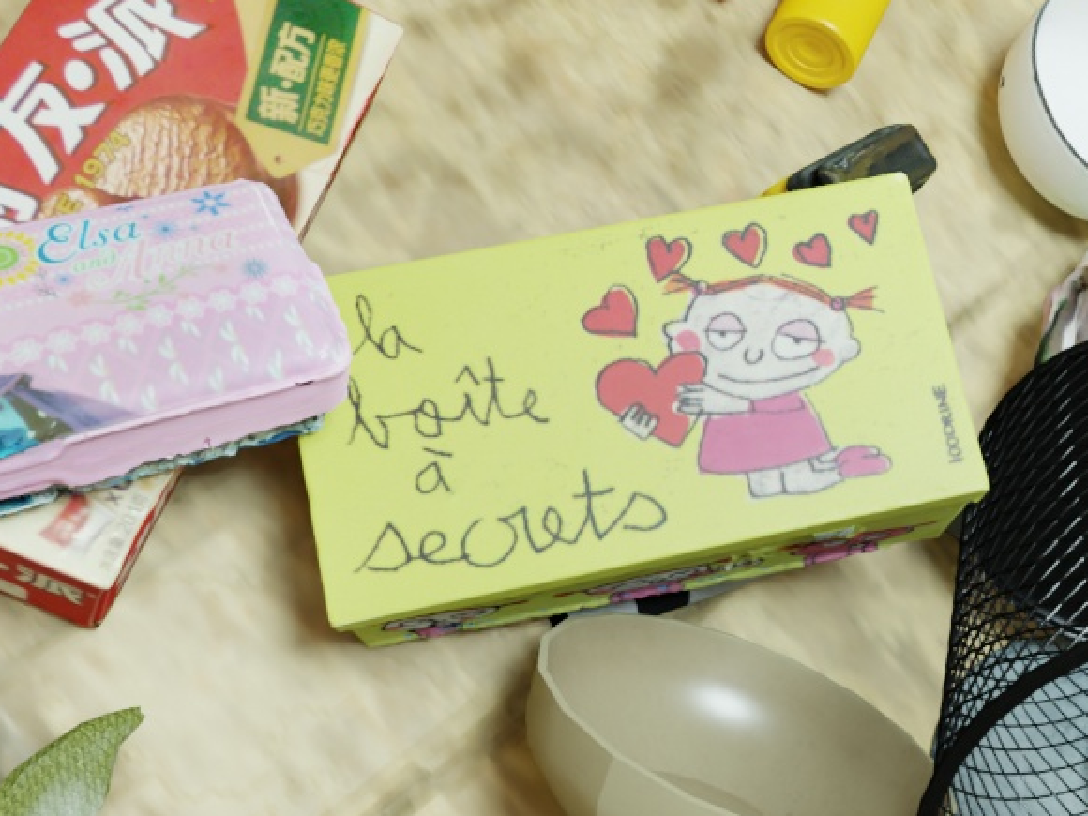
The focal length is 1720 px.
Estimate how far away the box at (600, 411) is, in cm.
59.7
